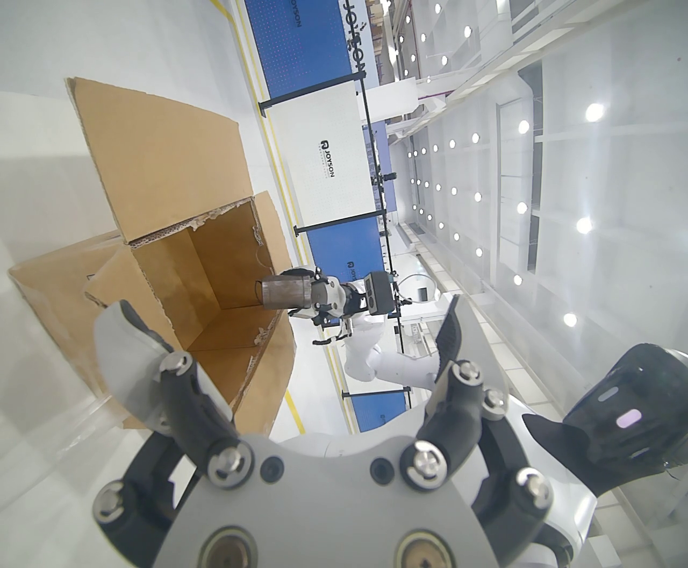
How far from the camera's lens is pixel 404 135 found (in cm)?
736.4

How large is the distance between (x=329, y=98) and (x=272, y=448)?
3.24m

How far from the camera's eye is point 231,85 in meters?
2.17

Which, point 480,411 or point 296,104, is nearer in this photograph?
point 480,411

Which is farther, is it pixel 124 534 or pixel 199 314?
pixel 199 314

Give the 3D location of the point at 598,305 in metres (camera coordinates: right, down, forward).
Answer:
(4.504, 0.273, 4.023)

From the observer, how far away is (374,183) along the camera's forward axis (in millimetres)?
3026

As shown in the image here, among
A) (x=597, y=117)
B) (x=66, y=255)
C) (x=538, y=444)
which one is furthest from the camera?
(x=597, y=117)

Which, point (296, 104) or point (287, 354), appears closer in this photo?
point (287, 354)

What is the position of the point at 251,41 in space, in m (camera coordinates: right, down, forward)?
(-0.790, -2.516, 2.475)

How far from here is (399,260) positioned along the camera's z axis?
7.44 metres

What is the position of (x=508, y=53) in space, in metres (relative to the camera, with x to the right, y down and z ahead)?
(3.021, -3.960, 3.969)

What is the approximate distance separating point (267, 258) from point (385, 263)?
3.05m

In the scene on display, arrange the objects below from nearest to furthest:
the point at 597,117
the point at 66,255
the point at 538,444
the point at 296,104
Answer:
the point at 66,255, the point at 538,444, the point at 296,104, the point at 597,117

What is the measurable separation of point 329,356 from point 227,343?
3.65m

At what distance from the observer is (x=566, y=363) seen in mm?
4652

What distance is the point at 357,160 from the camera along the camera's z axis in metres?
2.82

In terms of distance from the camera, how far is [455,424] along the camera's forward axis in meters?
0.07

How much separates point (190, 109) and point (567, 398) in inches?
269.20

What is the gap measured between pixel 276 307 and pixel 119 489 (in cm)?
30.8

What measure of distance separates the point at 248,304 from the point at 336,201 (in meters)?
2.72

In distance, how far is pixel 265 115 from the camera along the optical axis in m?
2.77

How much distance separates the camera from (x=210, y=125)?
11.95 inches
